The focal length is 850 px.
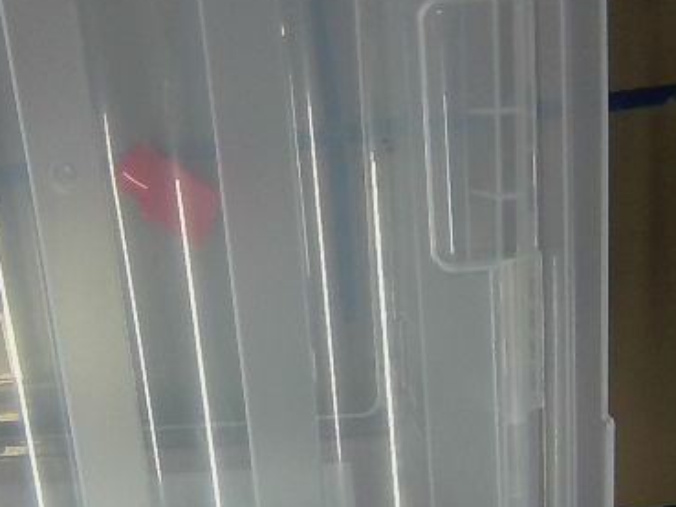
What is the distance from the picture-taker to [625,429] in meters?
0.48

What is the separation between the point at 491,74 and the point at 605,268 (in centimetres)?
7.4

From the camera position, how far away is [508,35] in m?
0.27

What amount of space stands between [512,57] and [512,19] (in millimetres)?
12

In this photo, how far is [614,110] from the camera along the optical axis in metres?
0.45

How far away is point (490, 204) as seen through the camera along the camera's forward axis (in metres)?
0.28

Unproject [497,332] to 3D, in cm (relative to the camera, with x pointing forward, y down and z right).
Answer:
(28.9, 2.7, 5.4)

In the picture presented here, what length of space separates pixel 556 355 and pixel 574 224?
0.148 feet

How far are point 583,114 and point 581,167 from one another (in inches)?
0.66

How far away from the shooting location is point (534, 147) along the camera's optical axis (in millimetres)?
276

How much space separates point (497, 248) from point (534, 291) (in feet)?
0.06

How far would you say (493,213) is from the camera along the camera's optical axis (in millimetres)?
282

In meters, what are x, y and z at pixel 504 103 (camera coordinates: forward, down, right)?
(0.276, -0.048, 0.053)

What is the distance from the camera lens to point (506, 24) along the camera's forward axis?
272 mm

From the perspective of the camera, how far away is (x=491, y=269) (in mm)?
285

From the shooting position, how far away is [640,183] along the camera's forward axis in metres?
0.46

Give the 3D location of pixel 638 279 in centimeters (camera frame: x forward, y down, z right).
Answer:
(46.7, 1.4, 16.5)

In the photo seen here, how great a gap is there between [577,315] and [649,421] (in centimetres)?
23.3
